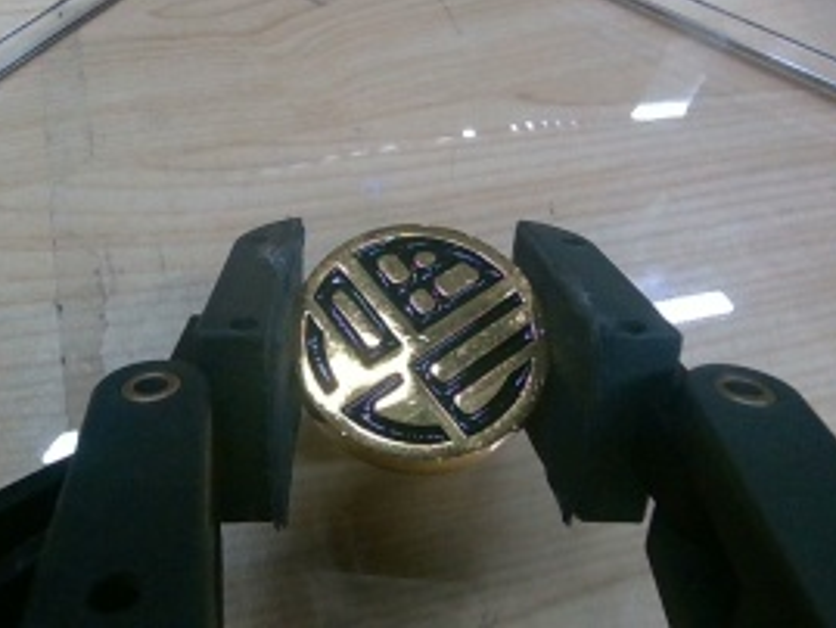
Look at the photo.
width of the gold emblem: 2.6 cm
